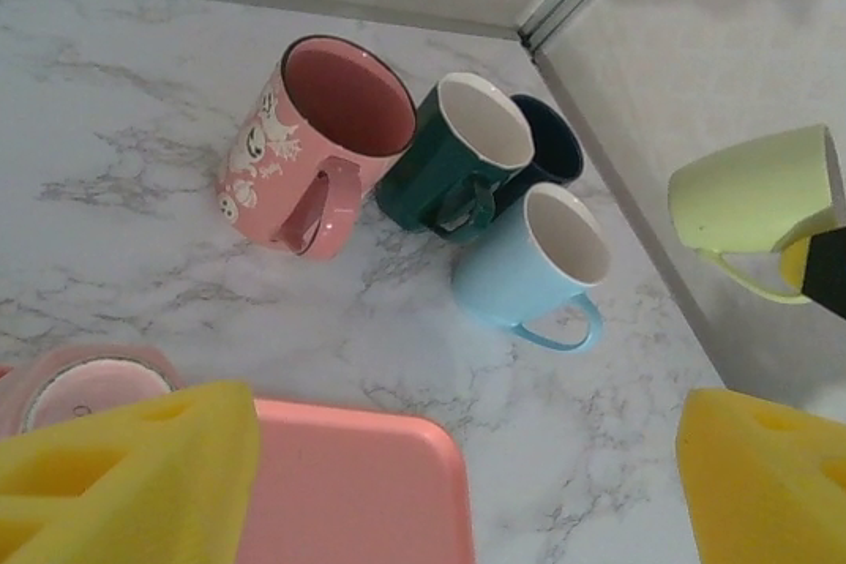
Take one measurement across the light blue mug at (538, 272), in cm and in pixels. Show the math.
Real size ≈ 11.3 cm
Opposite edges: (511, 331), (574, 196)
Size in pixels = √((574 − 511)² + (331 − 196)²) = 149 px
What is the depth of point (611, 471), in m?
0.488
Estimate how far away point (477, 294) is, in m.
0.465
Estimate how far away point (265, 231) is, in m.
0.387
